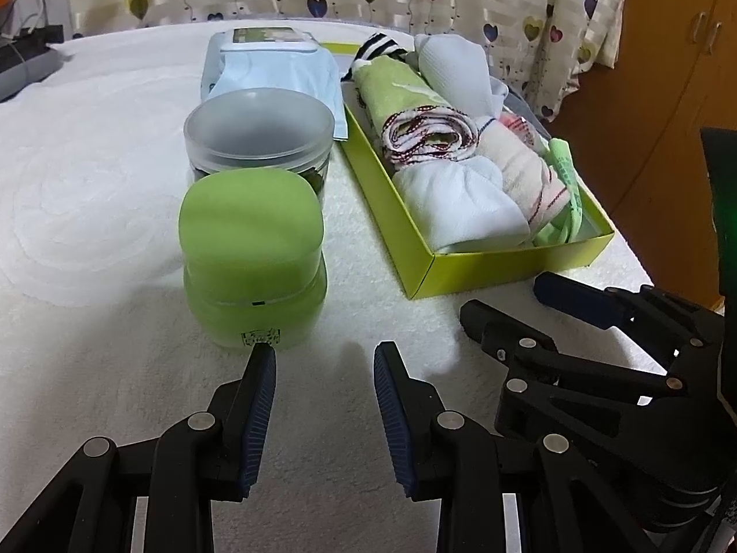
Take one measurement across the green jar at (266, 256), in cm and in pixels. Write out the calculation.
True span: about 4.3 cm
Endpoints: (184, 262), (321, 253)
Apparent span = sqrt((321 - 184)^2 + (262 - 253)^2) = 137 px
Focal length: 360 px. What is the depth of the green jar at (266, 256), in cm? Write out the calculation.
Distance from the camera = focal length * true span / apparent span = 360 * 4.3 / 137 = 11.3 cm
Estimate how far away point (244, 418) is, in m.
0.08
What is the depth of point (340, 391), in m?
0.14
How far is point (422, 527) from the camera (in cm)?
10.4
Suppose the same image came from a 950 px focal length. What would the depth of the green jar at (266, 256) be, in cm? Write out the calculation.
Distance from the camera = focal length * true span / apparent span = 950 * 4.3 / 137 = 29.8 cm
